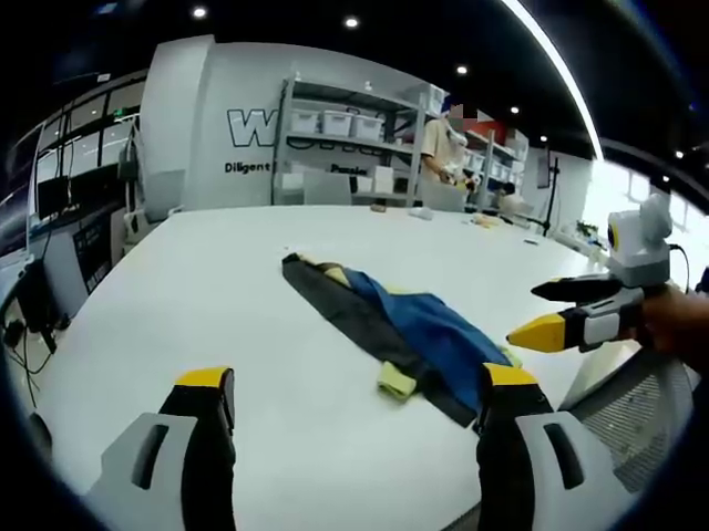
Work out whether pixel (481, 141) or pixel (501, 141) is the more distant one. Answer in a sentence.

When pixel (481, 141) and pixel (501, 141) are compared by camera distance, the farther is pixel (501, 141).

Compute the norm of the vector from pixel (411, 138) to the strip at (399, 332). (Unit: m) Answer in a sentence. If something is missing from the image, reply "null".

Pixel (411, 138) and the strip at (399, 332) are 2.97 m apart.

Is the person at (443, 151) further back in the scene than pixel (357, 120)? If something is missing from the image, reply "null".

no

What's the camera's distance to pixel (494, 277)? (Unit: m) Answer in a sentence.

Looking through the camera, pixel (494, 277) is about 0.55 m away.

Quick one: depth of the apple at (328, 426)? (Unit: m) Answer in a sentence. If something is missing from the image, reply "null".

null

